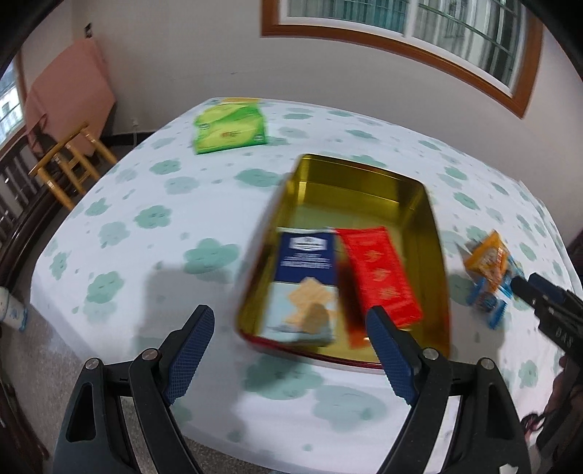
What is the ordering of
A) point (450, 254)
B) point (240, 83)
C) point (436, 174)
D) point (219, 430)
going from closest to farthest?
point (219, 430), point (450, 254), point (436, 174), point (240, 83)

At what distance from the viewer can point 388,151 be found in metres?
0.395

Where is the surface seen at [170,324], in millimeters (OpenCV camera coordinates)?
(-118, 76, 190)

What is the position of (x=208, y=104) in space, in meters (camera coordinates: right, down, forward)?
(-0.247, -0.437, 0.550)

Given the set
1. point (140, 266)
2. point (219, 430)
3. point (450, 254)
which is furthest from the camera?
point (450, 254)

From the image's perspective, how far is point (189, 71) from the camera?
1033 millimetres

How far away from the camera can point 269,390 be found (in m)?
0.162

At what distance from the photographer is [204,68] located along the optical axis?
3.315ft

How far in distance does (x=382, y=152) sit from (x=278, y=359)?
1.328 feet

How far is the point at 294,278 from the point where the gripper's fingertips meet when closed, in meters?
0.055

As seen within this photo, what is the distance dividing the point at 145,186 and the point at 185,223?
0.138 meters

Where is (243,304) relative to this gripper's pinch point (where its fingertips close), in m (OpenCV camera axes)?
(-0.034, 0.007, 0.027)

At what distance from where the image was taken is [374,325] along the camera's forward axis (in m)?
0.097

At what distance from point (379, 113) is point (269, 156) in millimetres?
988

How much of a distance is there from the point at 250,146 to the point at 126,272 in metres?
0.297

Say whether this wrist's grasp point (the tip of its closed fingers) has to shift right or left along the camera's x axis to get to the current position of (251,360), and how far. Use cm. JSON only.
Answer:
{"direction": "left", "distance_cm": 3.4}

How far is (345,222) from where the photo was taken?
272 millimetres

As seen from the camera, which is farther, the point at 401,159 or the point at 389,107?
the point at 389,107

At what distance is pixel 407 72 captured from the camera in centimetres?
74.3

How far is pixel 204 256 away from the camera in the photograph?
23.8cm

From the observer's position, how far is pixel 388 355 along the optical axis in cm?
7.9

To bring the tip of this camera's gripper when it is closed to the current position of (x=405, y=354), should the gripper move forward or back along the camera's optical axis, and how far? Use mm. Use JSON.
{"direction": "back", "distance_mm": 62}

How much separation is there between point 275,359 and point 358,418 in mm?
94

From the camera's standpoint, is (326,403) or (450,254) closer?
(326,403)

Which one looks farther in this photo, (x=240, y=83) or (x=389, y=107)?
(x=240, y=83)

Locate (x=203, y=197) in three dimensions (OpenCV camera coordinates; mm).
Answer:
(-122, -71, 294)

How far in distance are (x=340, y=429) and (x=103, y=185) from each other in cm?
53.4
